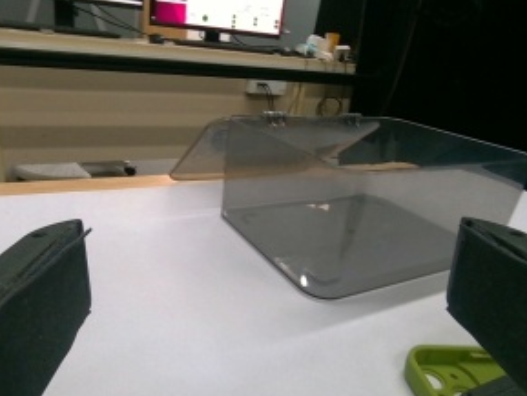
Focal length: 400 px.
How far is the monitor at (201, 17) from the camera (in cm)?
183.5
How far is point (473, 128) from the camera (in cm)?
142.0
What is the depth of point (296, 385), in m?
0.206
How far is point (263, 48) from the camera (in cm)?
179.4
